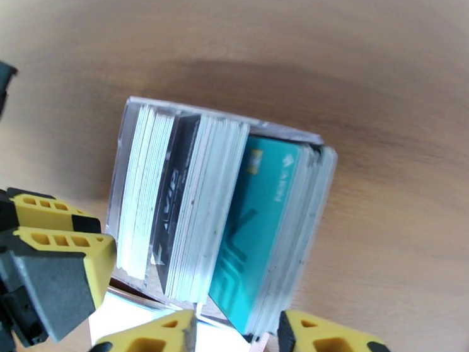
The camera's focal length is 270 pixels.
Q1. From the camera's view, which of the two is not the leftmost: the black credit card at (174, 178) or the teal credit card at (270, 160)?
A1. The teal credit card.

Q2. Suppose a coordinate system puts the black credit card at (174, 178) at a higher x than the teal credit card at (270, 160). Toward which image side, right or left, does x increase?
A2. Left.

